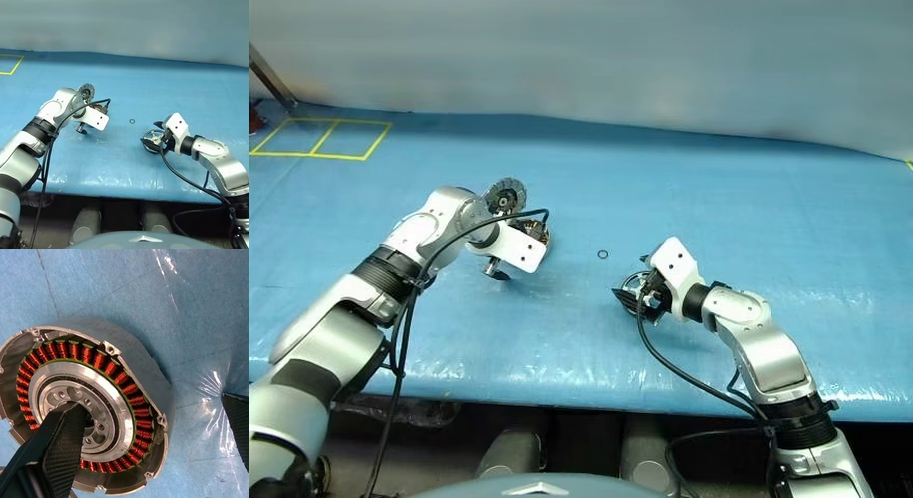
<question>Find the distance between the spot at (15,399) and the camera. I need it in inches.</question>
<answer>4.6 in</answer>
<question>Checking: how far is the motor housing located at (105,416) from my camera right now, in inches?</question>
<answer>3.7 in</answer>
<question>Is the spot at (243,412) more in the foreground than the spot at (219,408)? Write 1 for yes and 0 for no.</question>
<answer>1</answer>
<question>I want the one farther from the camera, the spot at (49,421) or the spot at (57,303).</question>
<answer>the spot at (57,303)</answer>
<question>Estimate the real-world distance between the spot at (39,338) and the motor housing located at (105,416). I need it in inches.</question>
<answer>1.8 in</answer>
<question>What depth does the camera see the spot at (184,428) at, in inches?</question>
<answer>4.6 in</answer>
